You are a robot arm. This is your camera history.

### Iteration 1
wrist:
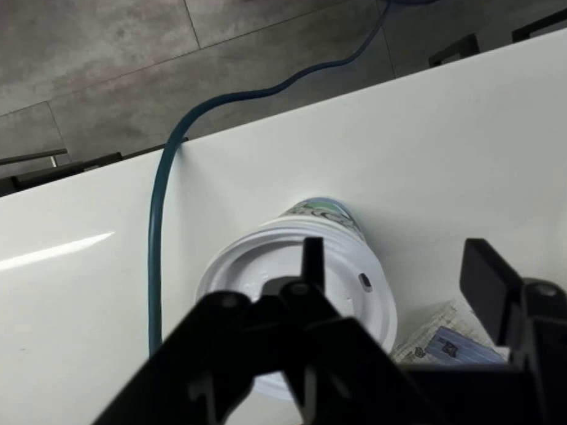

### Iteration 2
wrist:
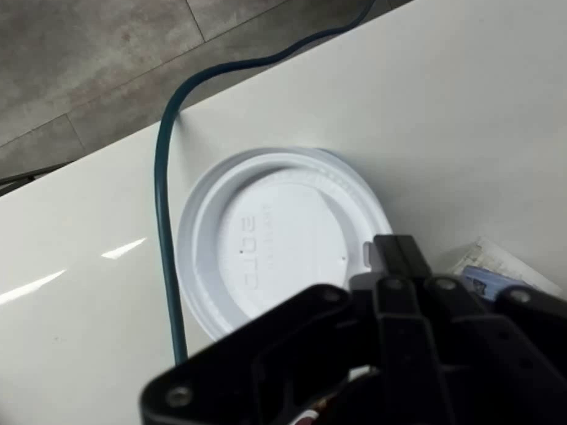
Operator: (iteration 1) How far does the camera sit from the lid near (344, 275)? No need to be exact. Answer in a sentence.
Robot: It's roughly 212mm from the lens.
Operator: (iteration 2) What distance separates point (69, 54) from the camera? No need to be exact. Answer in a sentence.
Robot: It's roughly 1303mm from the lens.

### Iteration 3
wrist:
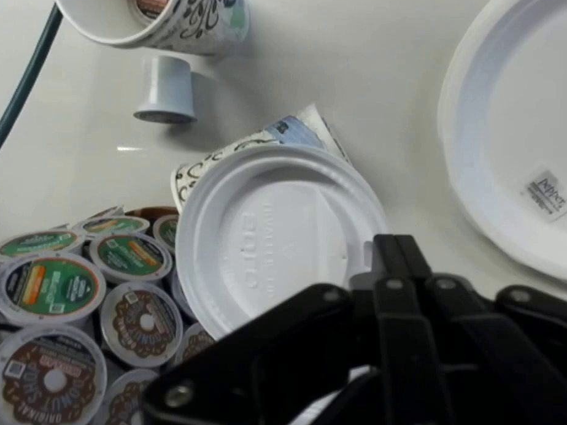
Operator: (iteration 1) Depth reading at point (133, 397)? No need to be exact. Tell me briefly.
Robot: About 87mm.
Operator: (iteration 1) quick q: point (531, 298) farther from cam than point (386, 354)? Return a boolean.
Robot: True
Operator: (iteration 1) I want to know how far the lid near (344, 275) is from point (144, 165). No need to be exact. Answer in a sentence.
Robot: It comes to 210mm.
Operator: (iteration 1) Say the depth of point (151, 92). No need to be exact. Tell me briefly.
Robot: Maybe 1281mm.
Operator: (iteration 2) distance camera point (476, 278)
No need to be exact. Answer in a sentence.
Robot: The camera is 270mm from point (476, 278).
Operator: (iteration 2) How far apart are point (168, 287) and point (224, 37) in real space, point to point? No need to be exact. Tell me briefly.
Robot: Around 1035mm.
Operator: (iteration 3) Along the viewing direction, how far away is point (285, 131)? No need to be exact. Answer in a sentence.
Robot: I'd estimate 305mm.
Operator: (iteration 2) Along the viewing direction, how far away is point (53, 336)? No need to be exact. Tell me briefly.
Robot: About 420mm from the camera.
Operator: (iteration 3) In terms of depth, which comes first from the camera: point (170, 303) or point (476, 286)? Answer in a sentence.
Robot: The closer one is point (170, 303).
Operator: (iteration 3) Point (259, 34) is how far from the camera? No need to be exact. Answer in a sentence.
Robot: That's 366mm.
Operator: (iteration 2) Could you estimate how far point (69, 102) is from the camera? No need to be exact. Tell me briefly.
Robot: Somewhere near 1350mm.
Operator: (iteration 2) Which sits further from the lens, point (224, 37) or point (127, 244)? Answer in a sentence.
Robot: It's point (224, 37).
